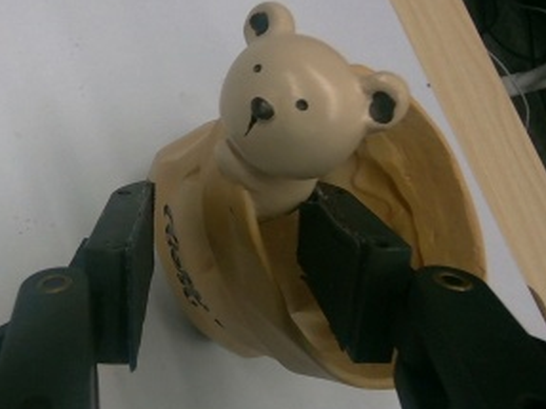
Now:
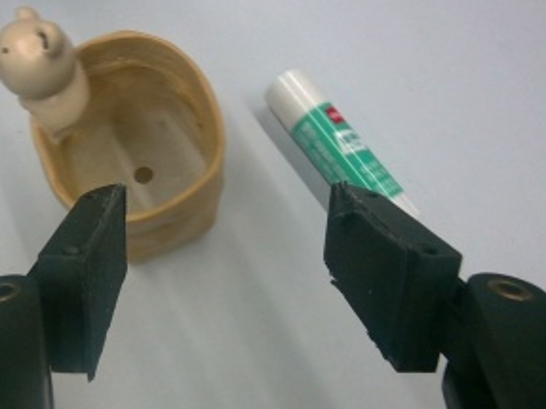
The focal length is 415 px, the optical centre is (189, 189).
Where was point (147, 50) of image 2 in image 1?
moved
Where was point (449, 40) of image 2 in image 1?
[110, 75]
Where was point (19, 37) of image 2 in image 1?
moved
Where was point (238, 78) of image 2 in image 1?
out of view
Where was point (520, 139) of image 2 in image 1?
hidden
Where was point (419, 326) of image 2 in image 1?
on the gripper
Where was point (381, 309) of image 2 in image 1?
on the gripper
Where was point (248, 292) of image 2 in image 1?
out of view
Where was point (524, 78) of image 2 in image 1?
hidden
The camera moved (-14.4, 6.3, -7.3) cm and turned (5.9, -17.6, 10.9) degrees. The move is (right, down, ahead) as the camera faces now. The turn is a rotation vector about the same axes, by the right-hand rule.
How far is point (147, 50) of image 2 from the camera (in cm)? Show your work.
Match in image 1: it moved, so can't triangulate
Estimated depth ≈ 16.0 cm
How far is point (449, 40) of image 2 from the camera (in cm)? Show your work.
Match in image 1: (110, 75)
Lens distortion: small
Without the rotation = (110, 75) rotated by (-5.9, 17.6, -10.9) degrees = (223, 126)
Shift in x = 223 - 449 = -226 px
Pixels from centre = 223 - 189 = 34 px
Depth = (focal length × move right - pixels from centre × move ahead) / shift = (415 × (-14.4) - 34 × (-7.3)) / (-226) = (-5976 - (-248.2)) / (-226) = -5727.8 / (-226) = 25.3 cm
